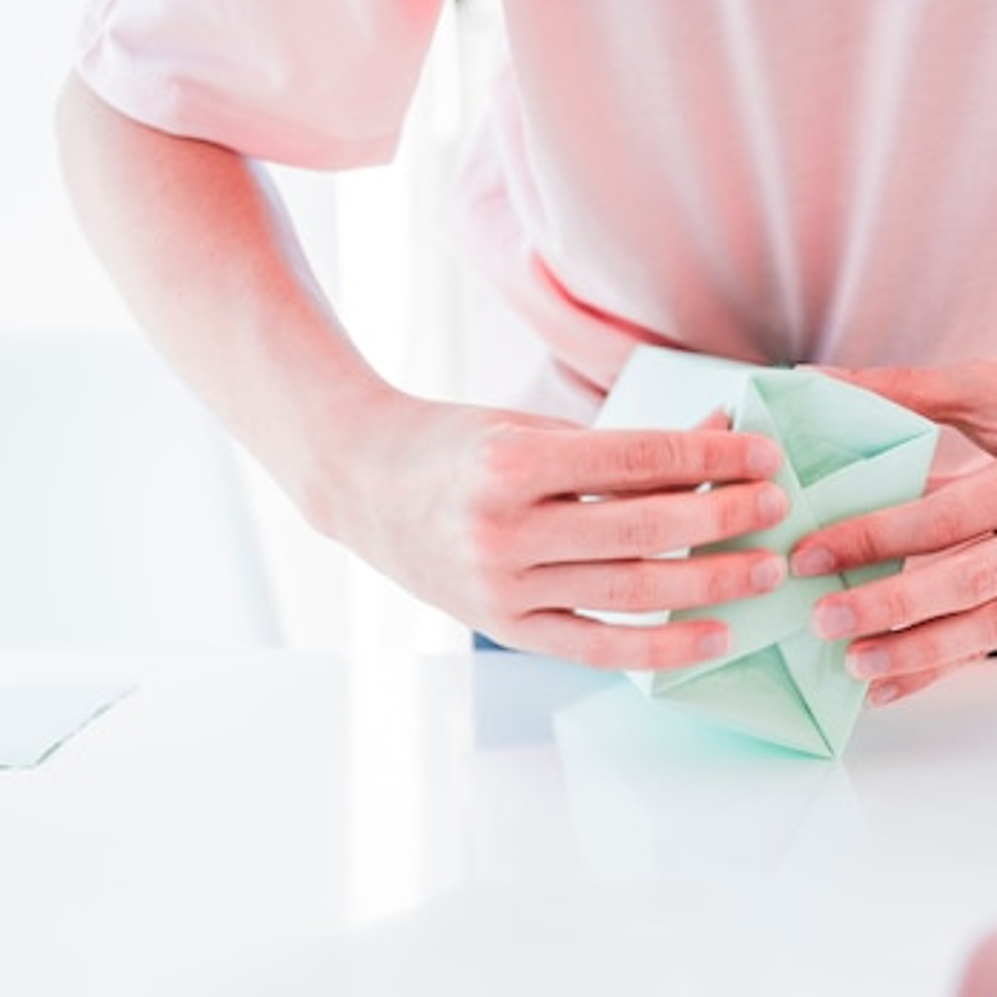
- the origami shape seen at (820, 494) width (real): 4.4 in
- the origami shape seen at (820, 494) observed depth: 44.8 in
